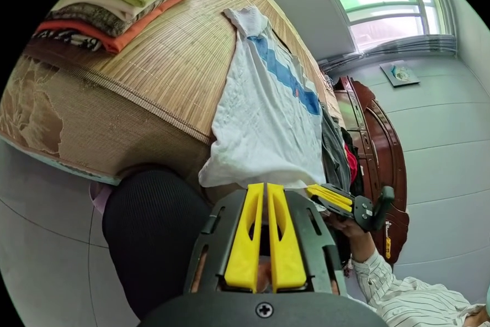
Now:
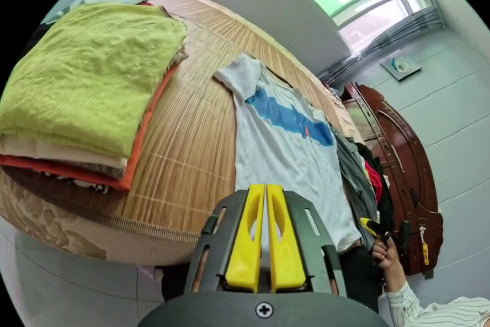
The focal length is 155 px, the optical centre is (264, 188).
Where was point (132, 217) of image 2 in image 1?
[109, 73]
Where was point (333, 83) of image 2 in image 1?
[329, 72]
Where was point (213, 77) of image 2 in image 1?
[223, 13]
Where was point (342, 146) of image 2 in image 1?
[327, 121]
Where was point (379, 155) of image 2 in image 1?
[358, 146]
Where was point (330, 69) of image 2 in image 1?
[330, 58]
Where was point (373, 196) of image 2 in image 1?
[348, 173]
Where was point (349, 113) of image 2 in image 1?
[338, 102]
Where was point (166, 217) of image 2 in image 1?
[144, 85]
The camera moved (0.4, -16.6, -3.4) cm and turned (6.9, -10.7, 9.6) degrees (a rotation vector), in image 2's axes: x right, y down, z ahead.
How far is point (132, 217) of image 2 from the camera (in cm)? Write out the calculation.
Match in image 1: (109, 73)
Lens distortion: too large to triangulate
Depth by eye ≈ 21.2 cm
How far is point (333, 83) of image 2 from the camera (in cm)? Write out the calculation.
Match in image 1: (329, 72)
Lens distortion: too large to triangulate
Depth by eye ≈ 264.0 cm
